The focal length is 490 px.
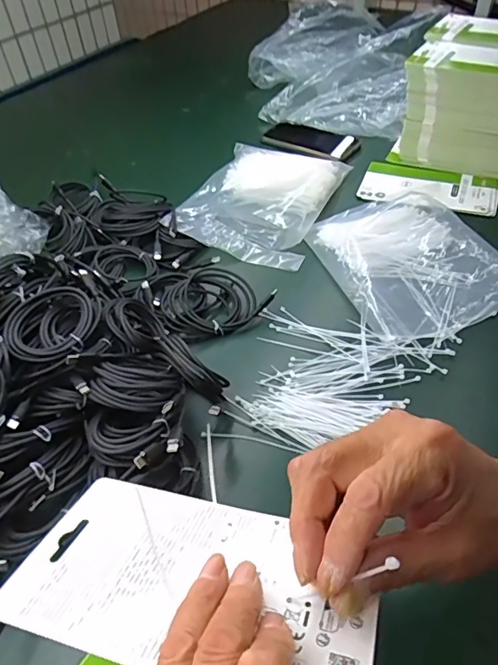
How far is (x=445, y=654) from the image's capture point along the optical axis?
0.331 meters

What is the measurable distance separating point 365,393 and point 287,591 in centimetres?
26.1

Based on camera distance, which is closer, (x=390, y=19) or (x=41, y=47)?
(x=390, y=19)

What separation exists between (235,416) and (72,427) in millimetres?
148

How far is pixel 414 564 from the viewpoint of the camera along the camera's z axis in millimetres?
226

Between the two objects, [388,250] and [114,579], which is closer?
[114,579]

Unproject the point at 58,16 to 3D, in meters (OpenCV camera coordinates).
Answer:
(-0.656, -1.083, 1.688)

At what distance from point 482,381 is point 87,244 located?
1.654ft

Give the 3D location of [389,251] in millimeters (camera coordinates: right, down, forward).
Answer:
(175, -101, 613)

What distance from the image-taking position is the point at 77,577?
0.252 meters

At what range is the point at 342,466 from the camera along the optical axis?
0.785 ft

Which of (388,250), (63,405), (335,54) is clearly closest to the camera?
(63,405)

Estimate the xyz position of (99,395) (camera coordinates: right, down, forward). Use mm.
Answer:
(-126, 53, 413)

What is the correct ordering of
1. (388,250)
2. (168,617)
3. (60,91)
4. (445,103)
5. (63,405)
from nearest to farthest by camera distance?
(168,617)
(63,405)
(388,250)
(445,103)
(60,91)

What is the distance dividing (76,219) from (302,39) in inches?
26.69

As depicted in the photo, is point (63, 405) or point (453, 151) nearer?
point (63, 405)

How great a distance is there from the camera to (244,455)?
47.0 centimetres

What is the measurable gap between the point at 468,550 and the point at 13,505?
32.9cm

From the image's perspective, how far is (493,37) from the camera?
71.1 cm

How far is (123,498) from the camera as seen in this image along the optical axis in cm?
29.9

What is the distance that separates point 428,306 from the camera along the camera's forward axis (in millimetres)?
550

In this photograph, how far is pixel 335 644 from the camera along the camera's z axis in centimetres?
21.5

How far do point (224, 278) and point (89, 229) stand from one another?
9.03 inches
